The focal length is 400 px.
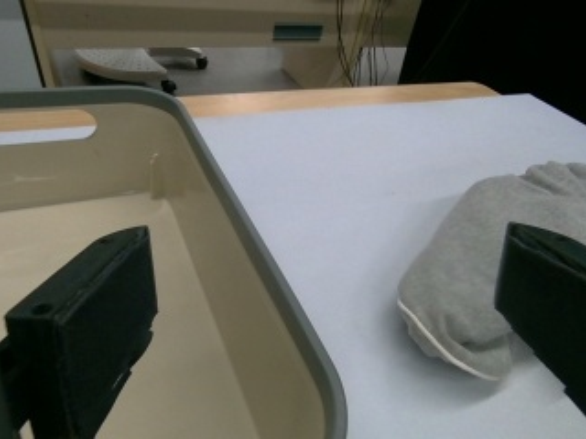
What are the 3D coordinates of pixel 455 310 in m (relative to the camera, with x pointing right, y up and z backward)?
(0.092, -0.051, -0.227)

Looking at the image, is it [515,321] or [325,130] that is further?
[325,130]

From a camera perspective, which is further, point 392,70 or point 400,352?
point 392,70

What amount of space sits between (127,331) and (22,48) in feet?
4.65

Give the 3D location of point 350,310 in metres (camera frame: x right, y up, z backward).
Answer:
(0.039, -0.062, -0.272)

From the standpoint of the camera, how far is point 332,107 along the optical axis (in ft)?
1.83

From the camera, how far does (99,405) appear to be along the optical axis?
7.0 centimetres

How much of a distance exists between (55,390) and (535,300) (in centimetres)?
9.0

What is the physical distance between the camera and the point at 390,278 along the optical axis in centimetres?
30.0

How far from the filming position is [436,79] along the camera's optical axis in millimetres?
1543

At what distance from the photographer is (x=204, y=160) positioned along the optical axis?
226 mm

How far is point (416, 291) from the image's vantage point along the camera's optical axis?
24.3 cm

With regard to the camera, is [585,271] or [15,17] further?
[15,17]

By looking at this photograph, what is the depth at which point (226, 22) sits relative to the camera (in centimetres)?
140.0

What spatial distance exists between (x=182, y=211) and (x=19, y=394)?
9.14 inches

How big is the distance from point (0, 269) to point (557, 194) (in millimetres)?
400

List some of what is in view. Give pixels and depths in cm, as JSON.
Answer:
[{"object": "garment", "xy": [488, 247], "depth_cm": 26.6}]

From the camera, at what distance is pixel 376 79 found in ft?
6.15
